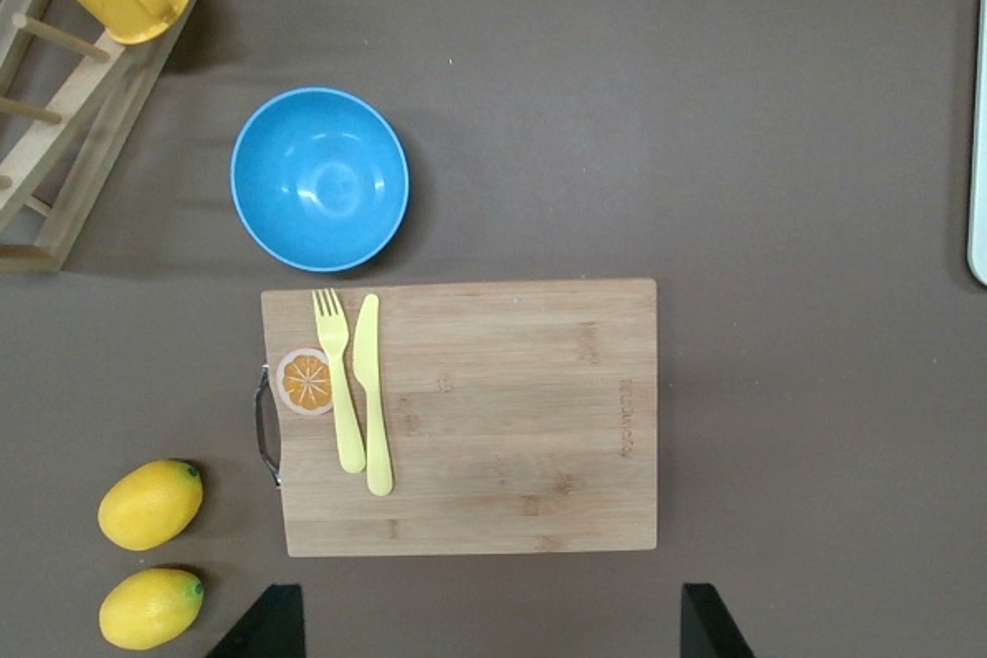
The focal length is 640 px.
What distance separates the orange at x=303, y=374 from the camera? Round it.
I'd estimate 21 inches.
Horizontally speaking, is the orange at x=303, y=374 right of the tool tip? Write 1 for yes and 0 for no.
0
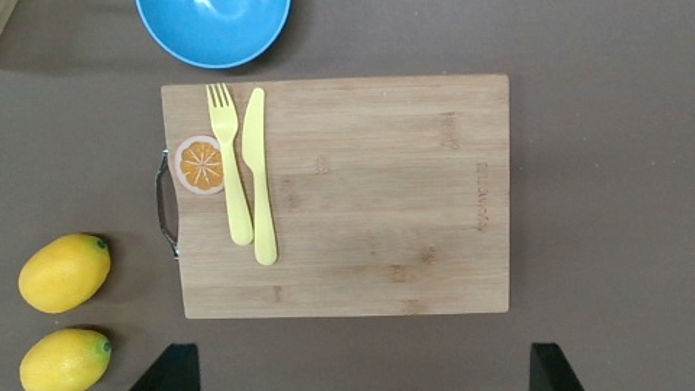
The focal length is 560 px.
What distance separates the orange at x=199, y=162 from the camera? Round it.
I'd estimate 21 inches.
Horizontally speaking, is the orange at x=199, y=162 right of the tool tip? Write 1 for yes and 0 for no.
0
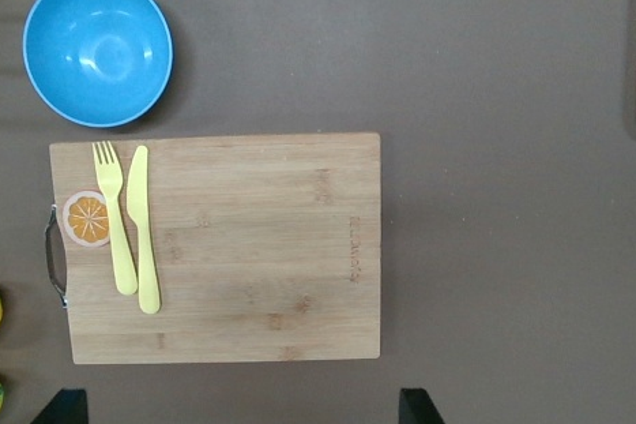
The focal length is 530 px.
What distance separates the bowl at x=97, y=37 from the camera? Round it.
I'd estimate 20 inches.
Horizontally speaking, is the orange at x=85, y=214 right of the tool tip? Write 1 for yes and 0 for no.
0
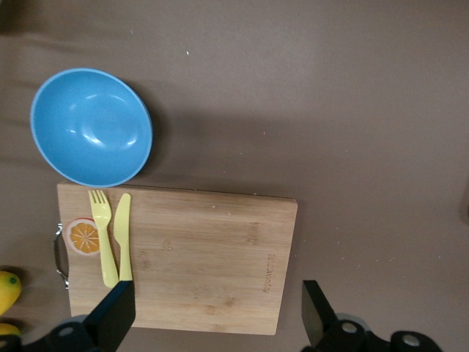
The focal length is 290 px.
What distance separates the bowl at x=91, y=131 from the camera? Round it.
I'd estimate 14 inches.
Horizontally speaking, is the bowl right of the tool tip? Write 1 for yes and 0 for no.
0
